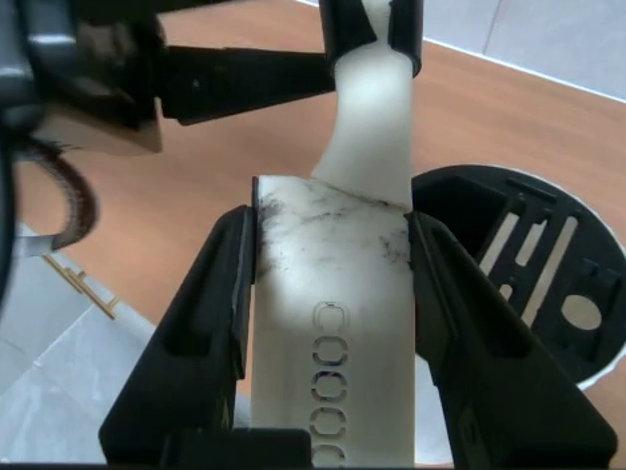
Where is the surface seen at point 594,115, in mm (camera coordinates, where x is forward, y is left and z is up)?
(633, -403, 172)

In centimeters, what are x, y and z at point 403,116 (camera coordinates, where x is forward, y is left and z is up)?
(13.0, -2.7, 3.5)

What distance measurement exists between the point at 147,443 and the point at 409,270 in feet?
0.260

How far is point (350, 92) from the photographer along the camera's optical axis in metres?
0.130

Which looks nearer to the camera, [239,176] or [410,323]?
[410,323]

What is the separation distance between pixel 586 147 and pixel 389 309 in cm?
60.6

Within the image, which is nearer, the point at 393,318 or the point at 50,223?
the point at 393,318

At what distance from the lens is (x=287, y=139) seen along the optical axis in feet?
2.064

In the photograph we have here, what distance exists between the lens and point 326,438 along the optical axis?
0.113 metres

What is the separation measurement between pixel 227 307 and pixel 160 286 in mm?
425

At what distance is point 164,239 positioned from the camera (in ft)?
1.733

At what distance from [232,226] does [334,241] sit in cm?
2.8

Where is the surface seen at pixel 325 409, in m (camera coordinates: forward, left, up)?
(0.114, -0.003, -0.046)

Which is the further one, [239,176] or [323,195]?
[239,176]

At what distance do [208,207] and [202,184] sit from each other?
1.72 inches

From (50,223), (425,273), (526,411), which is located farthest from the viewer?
(50,223)

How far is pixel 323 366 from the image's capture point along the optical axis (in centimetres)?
11.5

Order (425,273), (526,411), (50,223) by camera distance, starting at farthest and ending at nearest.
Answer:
1. (50,223)
2. (425,273)
3. (526,411)

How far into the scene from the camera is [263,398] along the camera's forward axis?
0.376 ft

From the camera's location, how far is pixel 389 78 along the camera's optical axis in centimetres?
13.0

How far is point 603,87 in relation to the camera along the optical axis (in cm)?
62.5

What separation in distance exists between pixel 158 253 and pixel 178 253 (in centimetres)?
2.5

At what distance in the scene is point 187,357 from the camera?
0.084 meters
